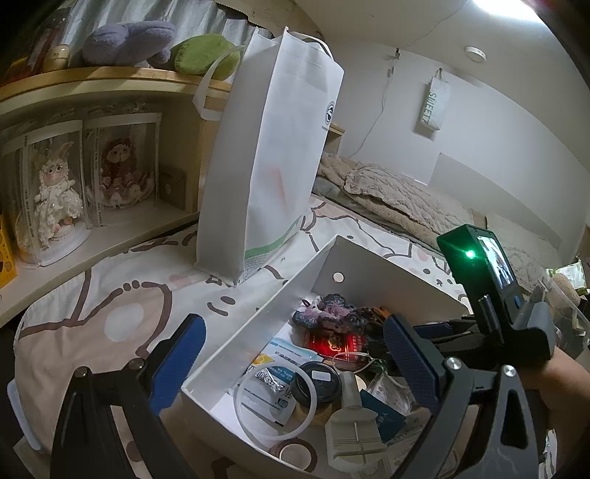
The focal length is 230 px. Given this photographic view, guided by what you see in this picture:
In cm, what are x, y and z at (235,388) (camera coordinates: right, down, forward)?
(-6.0, 14.2, 20.0)

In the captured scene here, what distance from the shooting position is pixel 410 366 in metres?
0.08

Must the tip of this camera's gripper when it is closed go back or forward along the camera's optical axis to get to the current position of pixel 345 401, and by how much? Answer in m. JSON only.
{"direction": "forward", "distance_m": 0.043}

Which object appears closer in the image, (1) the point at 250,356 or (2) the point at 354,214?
(1) the point at 250,356

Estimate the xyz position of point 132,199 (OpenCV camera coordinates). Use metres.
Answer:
(-0.322, -0.107, 0.365)

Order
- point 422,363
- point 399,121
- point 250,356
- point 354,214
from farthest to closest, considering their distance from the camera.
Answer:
point 399,121
point 354,214
point 250,356
point 422,363

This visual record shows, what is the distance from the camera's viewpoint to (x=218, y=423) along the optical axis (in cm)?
8.4

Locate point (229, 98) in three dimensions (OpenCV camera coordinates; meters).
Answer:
(-0.080, -0.195, 0.231)

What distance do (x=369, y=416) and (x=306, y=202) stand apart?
1.268 feet

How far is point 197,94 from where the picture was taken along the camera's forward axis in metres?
0.28

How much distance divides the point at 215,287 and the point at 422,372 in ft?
0.98

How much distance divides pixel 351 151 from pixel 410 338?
1.31 m

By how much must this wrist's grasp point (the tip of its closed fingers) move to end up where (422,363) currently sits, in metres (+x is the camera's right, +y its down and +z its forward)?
(0.050, 0.008, -0.061)

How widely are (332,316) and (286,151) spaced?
22.7 cm

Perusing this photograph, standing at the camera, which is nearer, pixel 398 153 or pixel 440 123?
pixel 440 123

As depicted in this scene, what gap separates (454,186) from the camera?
0.98 metres

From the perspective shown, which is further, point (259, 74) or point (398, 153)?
point (398, 153)

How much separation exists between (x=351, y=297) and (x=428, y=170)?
1077 millimetres

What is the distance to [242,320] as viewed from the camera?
0.924 ft

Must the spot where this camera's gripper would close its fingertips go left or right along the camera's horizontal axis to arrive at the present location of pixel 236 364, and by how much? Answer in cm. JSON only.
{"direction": "left", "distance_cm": 4.7}

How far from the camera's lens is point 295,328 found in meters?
0.30

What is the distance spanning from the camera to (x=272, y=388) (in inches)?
8.08

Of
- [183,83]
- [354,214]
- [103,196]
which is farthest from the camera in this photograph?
[354,214]

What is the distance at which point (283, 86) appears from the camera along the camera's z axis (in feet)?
0.74

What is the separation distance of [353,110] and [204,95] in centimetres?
108.6

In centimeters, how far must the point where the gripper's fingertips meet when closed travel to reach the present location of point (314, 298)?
25.0

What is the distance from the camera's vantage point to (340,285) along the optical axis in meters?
0.37
